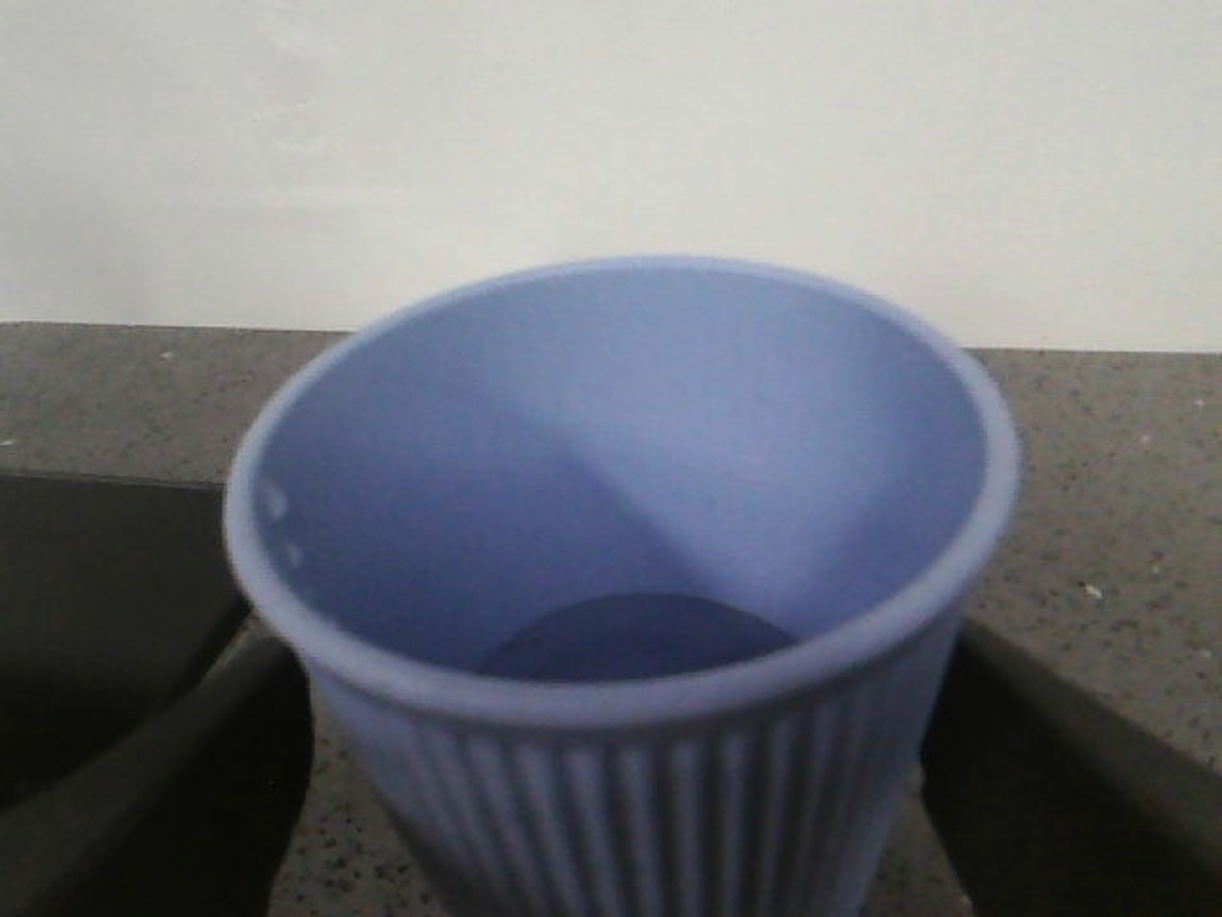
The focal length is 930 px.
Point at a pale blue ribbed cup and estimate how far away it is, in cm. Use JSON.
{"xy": [749, 438], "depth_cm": 12.5}
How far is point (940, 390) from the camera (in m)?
0.10
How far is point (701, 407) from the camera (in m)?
0.12
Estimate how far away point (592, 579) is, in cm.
13.8
